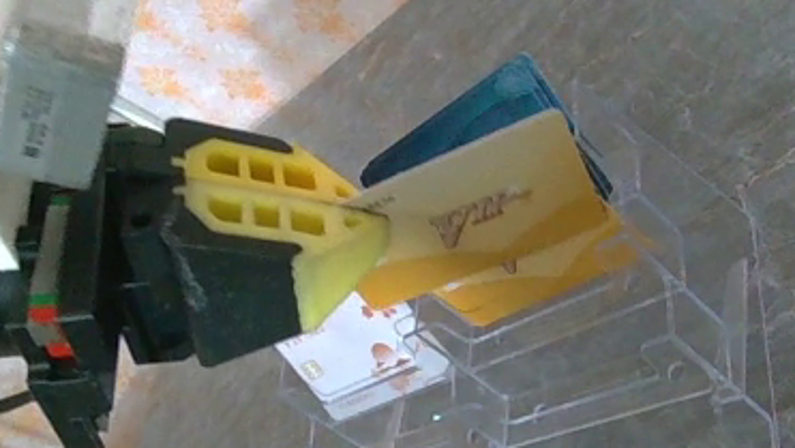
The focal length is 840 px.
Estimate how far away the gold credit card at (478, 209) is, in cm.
26.5
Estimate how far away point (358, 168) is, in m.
0.620
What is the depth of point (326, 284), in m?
0.245
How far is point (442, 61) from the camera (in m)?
0.584
